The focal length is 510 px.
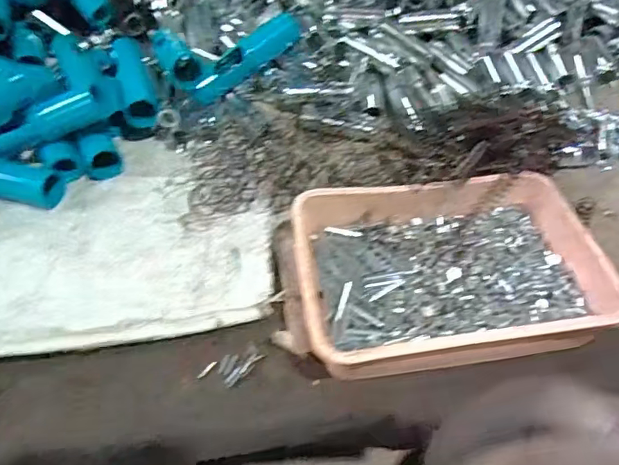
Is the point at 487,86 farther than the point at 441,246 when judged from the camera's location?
Yes

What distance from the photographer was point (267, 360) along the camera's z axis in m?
0.333

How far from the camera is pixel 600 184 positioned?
448mm

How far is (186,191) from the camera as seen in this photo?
443 millimetres

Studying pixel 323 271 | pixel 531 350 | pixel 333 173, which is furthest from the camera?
pixel 333 173

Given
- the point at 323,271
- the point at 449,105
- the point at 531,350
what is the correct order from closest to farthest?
the point at 531,350 → the point at 323,271 → the point at 449,105

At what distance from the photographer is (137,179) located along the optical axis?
18.06 inches

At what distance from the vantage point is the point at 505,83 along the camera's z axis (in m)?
0.534

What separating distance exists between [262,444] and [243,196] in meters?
0.202

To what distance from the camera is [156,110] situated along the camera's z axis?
0.470 meters

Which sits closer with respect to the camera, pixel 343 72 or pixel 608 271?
pixel 608 271

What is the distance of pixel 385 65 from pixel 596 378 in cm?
34.7

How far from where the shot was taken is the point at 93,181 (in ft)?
1.501

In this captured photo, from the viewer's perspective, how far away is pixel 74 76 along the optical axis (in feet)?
1.573

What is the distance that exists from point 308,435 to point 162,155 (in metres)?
0.292

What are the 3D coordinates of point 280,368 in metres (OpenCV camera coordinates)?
(-0.019, 0.088, 0.329)

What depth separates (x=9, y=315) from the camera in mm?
339

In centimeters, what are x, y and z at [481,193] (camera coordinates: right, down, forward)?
(13.3, -3.0, 39.5)

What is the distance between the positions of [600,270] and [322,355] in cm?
19.5

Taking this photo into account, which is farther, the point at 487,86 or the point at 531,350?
the point at 487,86

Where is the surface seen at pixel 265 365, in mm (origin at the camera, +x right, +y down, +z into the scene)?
(-29, 86, 331)

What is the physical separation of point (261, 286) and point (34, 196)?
21.2 cm

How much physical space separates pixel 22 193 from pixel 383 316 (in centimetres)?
31.1
